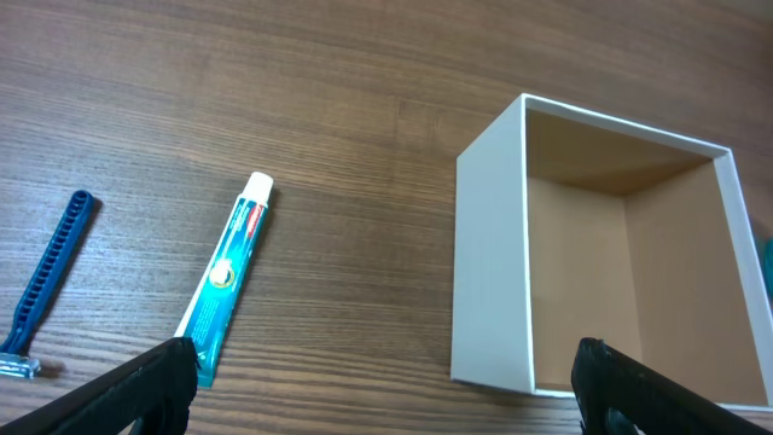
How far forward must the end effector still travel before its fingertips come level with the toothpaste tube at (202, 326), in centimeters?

Close to 12.2 cm.

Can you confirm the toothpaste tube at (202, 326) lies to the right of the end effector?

no

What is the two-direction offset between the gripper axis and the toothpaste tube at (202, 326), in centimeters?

Move 11.7 cm left and 9.9 cm down.

